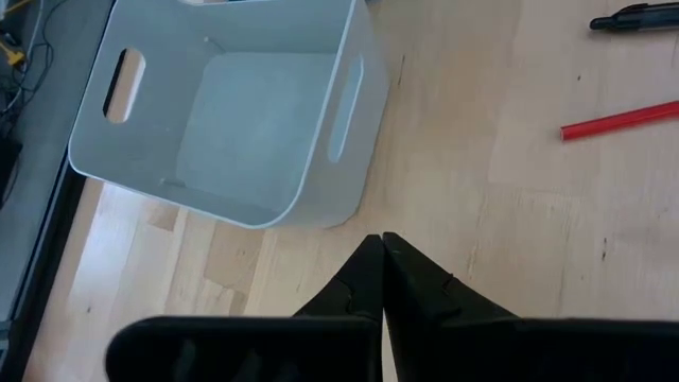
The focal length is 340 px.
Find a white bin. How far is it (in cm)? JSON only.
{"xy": [234, 118], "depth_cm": 28.2}
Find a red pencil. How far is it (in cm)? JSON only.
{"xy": [621, 119], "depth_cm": 17.2}
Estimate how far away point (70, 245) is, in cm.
34.6
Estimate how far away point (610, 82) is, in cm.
18.0
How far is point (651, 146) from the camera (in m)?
0.168
